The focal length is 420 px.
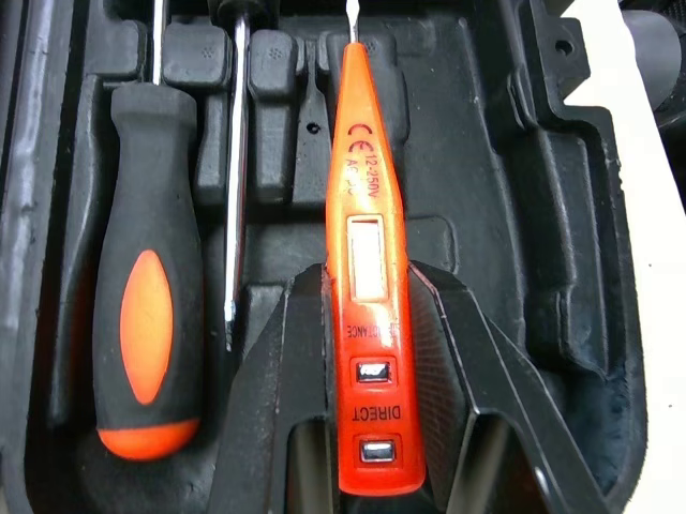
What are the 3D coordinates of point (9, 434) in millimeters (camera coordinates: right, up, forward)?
(-68, -36, 84)

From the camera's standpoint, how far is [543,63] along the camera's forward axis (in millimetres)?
118

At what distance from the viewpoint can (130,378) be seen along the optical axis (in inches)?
3.39

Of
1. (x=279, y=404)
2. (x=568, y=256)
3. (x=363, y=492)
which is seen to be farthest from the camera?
(x=568, y=256)

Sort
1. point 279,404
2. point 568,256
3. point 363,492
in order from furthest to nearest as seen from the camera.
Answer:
point 568,256
point 363,492
point 279,404

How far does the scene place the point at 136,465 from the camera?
9.8cm

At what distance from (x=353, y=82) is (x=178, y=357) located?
0.256 ft

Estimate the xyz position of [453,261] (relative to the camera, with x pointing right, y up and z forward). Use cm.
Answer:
(3.3, -0.2, 12.5)

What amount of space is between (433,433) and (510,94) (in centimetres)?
10.0

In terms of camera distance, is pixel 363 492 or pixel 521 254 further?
pixel 521 254

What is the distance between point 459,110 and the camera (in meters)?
0.14

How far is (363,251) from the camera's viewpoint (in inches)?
3.66

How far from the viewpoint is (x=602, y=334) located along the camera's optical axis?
107 mm

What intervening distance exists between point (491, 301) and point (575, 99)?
0.08 m

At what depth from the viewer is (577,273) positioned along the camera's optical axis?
0.11 metres

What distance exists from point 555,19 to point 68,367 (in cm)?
16.1

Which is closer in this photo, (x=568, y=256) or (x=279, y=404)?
(x=279, y=404)

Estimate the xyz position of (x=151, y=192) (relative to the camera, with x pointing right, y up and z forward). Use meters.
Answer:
(-0.046, 0.015, 0.100)

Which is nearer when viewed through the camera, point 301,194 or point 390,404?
point 390,404

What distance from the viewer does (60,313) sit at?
9.5 centimetres

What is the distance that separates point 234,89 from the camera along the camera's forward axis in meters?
0.12

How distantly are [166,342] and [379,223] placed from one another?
0.05 metres

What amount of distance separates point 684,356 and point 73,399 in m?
0.17
